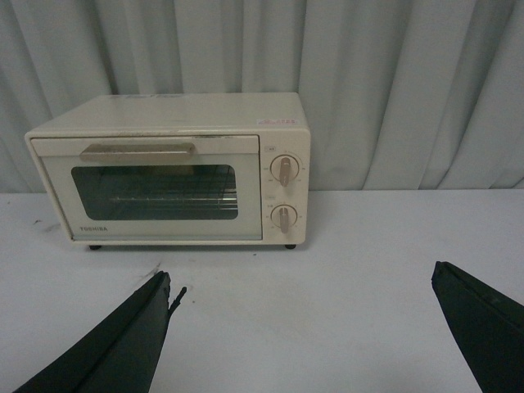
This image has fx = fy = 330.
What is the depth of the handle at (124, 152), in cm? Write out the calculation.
Real span ≈ 13.7 cm
Edge pixels: (80, 153), (192, 152)
Span in the image = sqrt((192 - 80)^2 + (153 - 152)^2) = 112 px
Distance = focal length * real span / span in the image = 330 * 13.7 / 112 = 40.4 cm
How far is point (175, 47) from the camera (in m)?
0.527
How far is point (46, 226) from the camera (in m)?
0.581
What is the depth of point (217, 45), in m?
0.513
